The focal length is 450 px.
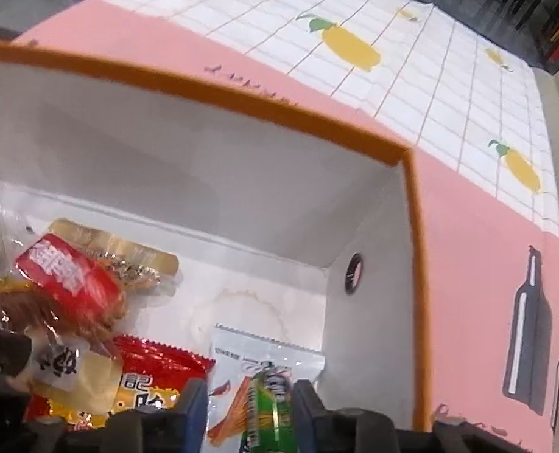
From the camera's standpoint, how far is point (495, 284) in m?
0.34

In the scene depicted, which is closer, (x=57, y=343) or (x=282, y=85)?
(x=57, y=343)

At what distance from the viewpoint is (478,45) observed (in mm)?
701

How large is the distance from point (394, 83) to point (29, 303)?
0.44 metres

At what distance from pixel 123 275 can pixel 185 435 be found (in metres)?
0.15

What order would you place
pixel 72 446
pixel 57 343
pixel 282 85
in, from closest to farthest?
pixel 72 446, pixel 57 343, pixel 282 85

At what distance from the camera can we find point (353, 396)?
19.4cm

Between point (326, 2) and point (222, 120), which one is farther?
point (326, 2)

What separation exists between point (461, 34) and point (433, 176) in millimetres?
457

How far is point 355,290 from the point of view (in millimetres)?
236

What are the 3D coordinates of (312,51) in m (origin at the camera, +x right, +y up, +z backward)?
(0.037, 0.195, -0.480)

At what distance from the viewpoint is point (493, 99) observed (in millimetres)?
563

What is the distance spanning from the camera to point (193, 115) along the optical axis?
8.31 inches

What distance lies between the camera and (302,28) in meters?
0.51

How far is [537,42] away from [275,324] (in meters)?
3.04

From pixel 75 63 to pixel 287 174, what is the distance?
12.0cm

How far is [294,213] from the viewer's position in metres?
0.26

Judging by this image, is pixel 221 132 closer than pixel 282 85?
Yes

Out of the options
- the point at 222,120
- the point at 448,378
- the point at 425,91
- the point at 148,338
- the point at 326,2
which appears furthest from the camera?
the point at 326,2

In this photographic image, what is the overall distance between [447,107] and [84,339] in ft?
1.51

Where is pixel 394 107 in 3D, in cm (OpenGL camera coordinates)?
(11.9, 12.5, -45.4)

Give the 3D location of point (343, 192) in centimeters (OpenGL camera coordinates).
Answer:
(3.3, 1.8, -23.6)

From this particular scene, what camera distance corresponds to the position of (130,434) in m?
0.08
